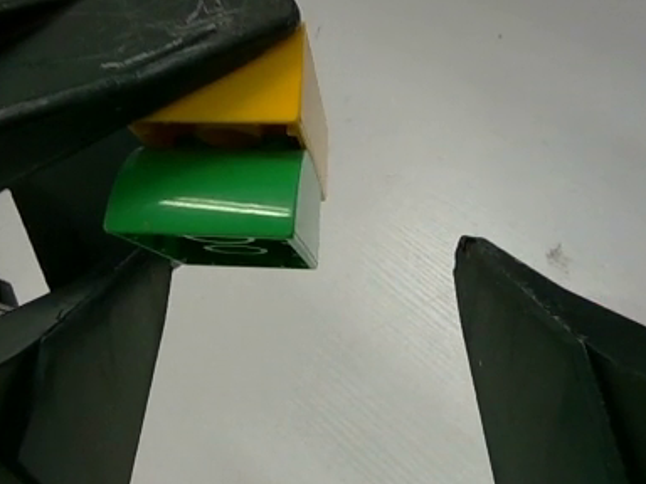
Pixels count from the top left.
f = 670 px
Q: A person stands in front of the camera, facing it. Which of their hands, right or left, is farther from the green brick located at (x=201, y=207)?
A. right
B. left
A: B.
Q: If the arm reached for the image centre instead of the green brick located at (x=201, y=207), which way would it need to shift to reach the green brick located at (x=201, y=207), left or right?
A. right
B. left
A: B.
